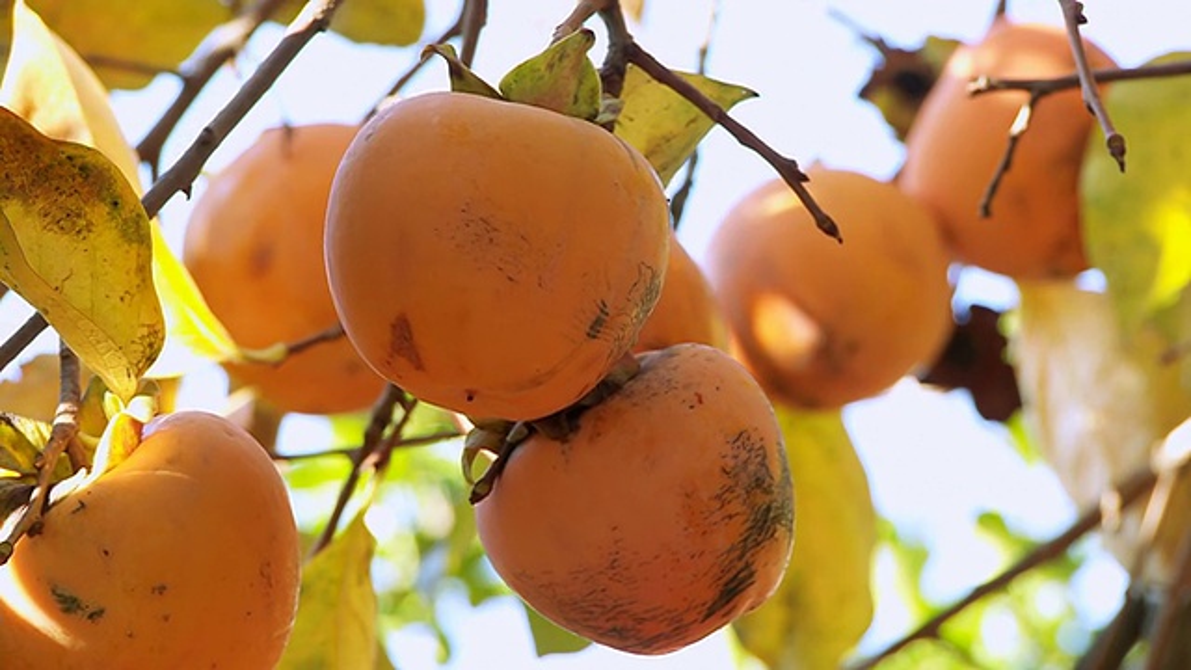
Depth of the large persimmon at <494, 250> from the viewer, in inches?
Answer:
Roughly 21.9 inches
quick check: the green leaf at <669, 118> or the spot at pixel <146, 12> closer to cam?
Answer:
The green leaf at <669, 118>
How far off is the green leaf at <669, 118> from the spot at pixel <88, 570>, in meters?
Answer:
Roughly 0.188 meters
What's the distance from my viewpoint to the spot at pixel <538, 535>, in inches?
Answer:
Roughly 23.8 inches
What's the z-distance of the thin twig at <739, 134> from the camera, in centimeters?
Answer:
Roughly 62.1 centimeters
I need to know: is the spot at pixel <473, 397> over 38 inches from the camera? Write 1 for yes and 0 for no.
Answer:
0
